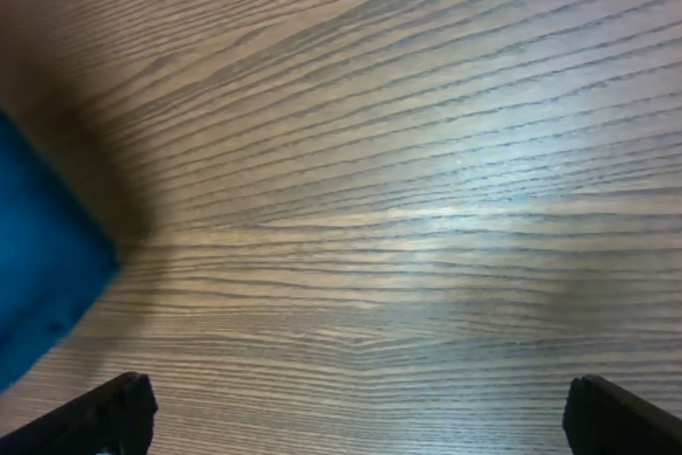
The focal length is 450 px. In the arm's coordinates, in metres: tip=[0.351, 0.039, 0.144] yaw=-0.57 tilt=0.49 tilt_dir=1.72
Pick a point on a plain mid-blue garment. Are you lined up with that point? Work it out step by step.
Plain mid-blue garment: pixel (21, 262)
Where the gripper would land: (454, 281)
Error right in the picture ≈ -0.222 m
Error up in the picture ≈ 0.010 m
Picture right, in the arm's axes = (cos(yaw), sin(yaw)) = (cos(-0.57), sin(-0.57)) = (0.842, -0.540)
Picture up, in the arm's axes = (-sin(yaw), cos(yaw)) = (0.540, 0.842)
Move = error right · picture right + error up · picture up = -0.222 · (0.842, -0.540) + 0.010 · (0.540, 0.842) = (-0.182, 0.128) m
New position = tip + move = (0.351, 0.039) + (-0.182, 0.128) = (0.169, 0.167) m
Length of the move = √((-0.182)² + 0.128²) = 0.223 m
Lined up (within 0.02 m)? 0.223 ≥ 0.02, so no
